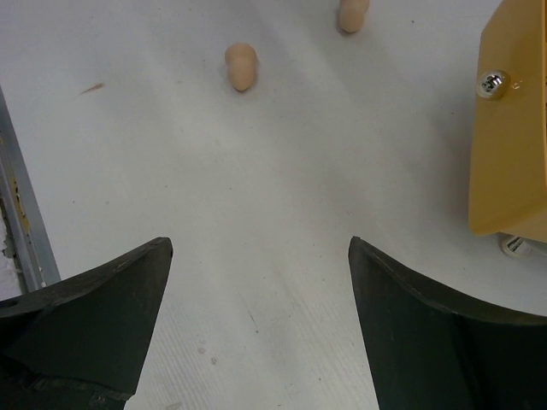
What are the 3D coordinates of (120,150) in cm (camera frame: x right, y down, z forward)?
(-17.9, -6.9, 39.0)

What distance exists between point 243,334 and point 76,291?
0.258 m

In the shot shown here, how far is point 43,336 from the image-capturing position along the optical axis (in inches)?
2.66

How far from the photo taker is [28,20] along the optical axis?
1.496 feet

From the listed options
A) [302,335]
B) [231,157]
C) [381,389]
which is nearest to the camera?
[381,389]

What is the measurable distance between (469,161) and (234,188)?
27.6 cm

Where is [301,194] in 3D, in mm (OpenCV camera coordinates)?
(30, -17, 373)

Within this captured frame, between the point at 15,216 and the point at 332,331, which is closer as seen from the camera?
the point at 332,331

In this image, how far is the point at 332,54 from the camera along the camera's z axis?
440mm

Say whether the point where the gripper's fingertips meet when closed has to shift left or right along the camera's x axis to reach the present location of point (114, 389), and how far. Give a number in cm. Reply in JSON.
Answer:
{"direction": "left", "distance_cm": 4.1}

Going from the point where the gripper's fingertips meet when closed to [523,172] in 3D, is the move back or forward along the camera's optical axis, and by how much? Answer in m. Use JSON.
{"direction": "forward", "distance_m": 0.061}

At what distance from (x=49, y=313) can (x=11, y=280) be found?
0.348 meters

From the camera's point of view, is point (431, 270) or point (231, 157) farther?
point (231, 157)

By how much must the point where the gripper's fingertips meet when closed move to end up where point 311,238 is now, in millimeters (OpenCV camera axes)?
(46, 14, 207)

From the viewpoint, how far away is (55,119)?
40.4 cm

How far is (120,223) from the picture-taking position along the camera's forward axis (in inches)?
14.16

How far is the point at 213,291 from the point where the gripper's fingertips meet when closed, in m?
0.206

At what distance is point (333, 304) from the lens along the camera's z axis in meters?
0.333

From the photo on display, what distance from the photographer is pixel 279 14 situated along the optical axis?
46.4 centimetres

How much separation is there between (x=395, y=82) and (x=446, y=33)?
117 mm

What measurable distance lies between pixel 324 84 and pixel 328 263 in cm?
22.7

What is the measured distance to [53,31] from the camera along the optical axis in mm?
450

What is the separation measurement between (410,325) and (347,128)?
1.132ft

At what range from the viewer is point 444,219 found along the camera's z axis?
36.5 cm

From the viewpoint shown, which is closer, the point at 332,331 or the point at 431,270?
the point at 332,331

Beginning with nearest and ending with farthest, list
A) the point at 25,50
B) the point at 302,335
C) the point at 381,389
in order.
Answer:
the point at 381,389 → the point at 302,335 → the point at 25,50

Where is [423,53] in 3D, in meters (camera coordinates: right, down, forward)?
(0.200, -0.209, 0.443)
